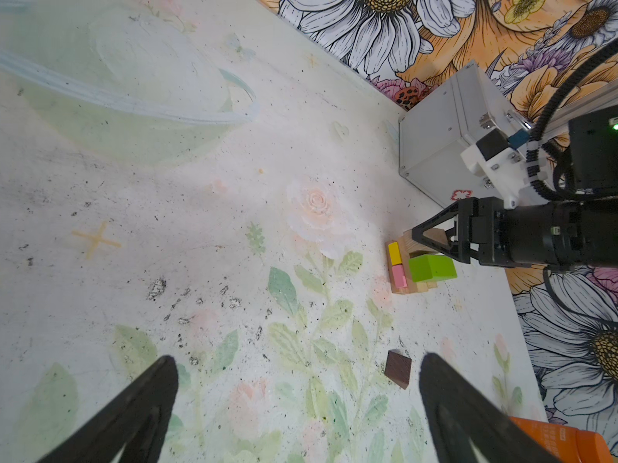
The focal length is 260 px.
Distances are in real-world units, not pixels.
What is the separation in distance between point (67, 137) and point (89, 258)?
10.2cm

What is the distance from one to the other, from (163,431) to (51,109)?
26.8 cm

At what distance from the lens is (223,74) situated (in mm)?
334

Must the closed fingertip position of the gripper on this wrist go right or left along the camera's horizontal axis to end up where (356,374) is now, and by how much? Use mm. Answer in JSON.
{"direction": "right", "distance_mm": 58}

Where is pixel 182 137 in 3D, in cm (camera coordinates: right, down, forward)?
(-13.7, -9.5, 27.4)

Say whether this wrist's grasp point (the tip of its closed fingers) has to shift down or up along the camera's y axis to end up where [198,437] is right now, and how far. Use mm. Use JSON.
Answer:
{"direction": "down", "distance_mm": 104}

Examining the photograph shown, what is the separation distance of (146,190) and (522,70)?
30.07 inches

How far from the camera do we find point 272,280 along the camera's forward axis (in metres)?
0.285

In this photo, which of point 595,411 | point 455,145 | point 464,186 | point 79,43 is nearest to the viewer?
point 79,43

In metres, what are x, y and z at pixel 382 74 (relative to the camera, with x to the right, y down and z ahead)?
(0.165, -0.334, 0.587)

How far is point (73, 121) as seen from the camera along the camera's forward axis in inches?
8.65

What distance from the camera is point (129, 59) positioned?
0.876 feet

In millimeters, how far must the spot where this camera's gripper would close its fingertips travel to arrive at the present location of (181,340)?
166

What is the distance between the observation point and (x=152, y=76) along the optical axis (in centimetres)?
27.5

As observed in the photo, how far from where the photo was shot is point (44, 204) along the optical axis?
7.60 inches

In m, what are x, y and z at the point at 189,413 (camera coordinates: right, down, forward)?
(-0.095, 0.135, 0.209)

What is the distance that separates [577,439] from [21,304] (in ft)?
2.099

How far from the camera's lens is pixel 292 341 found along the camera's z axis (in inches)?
10.91

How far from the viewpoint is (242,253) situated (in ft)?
0.901

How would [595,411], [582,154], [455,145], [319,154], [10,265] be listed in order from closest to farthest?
[10,265], [582,154], [319,154], [455,145], [595,411]

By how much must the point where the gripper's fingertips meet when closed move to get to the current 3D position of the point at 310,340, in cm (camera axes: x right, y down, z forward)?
(0.5, 6.4, 19.4)

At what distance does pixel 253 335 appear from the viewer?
25.6 cm

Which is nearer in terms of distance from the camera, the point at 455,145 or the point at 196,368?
the point at 196,368

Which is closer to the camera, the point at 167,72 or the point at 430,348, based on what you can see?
the point at 167,72

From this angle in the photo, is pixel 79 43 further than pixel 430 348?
No

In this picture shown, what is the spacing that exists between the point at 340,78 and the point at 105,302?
49.8 cm

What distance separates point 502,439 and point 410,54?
0.646 meters
